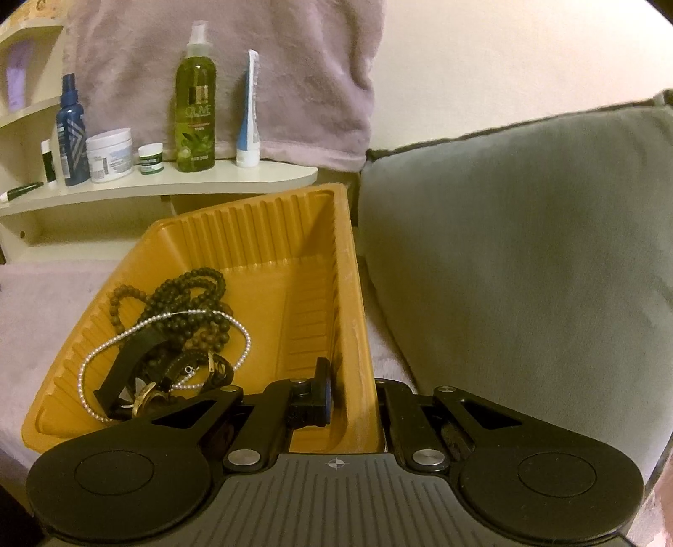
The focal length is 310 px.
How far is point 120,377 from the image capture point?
15.9 cm

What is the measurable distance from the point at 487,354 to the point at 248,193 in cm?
28.3

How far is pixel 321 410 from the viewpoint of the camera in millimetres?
88

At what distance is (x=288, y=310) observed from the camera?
255 mm

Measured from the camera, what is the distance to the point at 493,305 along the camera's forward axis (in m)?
0.180

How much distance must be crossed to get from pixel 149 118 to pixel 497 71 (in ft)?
1.603

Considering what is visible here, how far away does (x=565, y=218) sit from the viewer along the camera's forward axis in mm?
143

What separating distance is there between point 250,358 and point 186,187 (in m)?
0.200

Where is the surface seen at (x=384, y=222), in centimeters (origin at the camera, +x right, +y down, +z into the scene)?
(4.2, -6.5, 29.1)

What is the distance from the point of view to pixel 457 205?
8.34 inches

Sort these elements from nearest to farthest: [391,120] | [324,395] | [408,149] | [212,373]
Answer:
1. [324,395]
2. [212,373]
3. [408,149]
4. [391,120]

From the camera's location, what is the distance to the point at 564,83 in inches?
13.33

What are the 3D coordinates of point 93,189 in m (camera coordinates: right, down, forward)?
(-0.286, -0.117, 0.265)

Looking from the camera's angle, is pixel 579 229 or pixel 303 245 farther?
pixel 303 245

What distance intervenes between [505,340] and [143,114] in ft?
1.455

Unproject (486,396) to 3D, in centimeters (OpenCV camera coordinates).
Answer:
(9.7, 7.0, 18.3)

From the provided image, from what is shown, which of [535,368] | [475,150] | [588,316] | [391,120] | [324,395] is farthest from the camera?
[391,120]

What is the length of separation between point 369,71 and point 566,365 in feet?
1.175

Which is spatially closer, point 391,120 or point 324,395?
point 324,395

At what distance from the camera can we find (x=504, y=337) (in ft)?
0.570

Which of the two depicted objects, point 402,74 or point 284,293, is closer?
point 284,293

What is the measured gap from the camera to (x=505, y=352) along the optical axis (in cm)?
17.3

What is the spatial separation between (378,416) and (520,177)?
0.570 ft
